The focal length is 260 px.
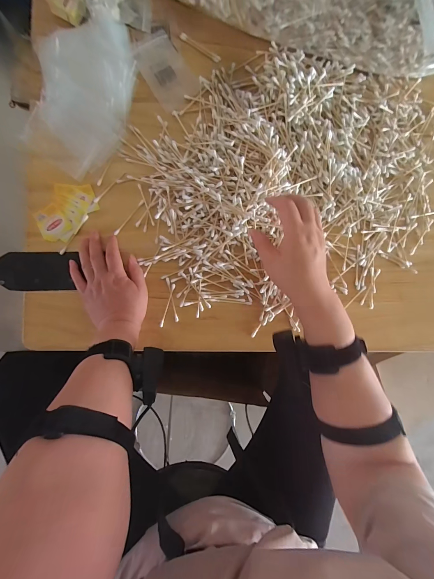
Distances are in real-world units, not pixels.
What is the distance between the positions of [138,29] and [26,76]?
207mm

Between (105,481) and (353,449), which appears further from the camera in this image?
(353,449)

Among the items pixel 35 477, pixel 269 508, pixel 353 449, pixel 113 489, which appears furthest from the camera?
pixel 269 508

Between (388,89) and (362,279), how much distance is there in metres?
0.334

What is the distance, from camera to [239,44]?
0.453m

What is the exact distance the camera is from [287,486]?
1.605ft

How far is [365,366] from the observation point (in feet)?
1.035

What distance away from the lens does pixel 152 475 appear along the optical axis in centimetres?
49.5

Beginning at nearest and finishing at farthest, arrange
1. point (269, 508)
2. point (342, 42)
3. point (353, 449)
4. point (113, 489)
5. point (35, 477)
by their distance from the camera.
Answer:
point (35, 477) → point (113, 489) → point (353, 449) → point (342, 42) → point (269, 508)

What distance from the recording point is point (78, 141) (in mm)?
411

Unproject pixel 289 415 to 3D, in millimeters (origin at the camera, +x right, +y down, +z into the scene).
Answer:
(149, 260, 543)

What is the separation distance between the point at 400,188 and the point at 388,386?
769 millimetres

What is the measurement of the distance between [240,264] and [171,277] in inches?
4.56

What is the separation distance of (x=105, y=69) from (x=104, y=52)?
0.92 inches

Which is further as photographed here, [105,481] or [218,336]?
[218,336]

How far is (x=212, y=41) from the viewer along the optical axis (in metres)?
0.448

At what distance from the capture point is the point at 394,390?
37.59 inches

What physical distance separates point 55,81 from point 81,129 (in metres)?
0.068

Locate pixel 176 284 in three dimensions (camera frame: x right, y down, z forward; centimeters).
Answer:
(-6.6, -0.8, 43.4)

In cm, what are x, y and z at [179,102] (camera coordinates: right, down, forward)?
(-6.2, -30.7, 43.4)

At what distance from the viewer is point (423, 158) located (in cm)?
47.9

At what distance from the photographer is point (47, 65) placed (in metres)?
0.389
